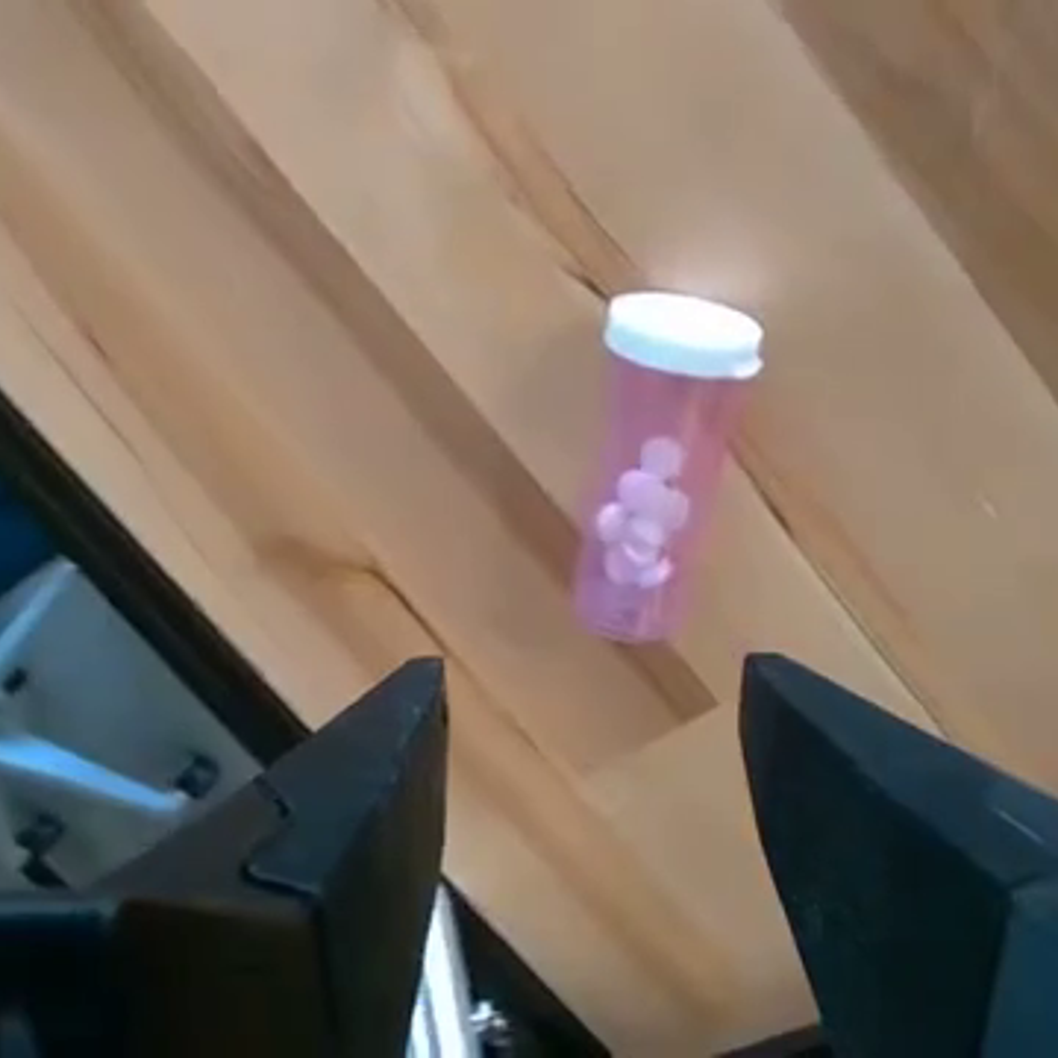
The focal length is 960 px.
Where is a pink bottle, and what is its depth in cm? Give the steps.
Location: (653, 504)
Edge pixels: (650, 640), (688, 296)
Size in the image = √((688 - 650)² + (640 - 296)²) = 346 px
True size ≈ 7.3 cm
Depth = focal length · true size / size in the image = 960 · 7.3 / 346 = 20.3 cm
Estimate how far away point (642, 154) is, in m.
0.17
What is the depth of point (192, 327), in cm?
21.2
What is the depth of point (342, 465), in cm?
21.7
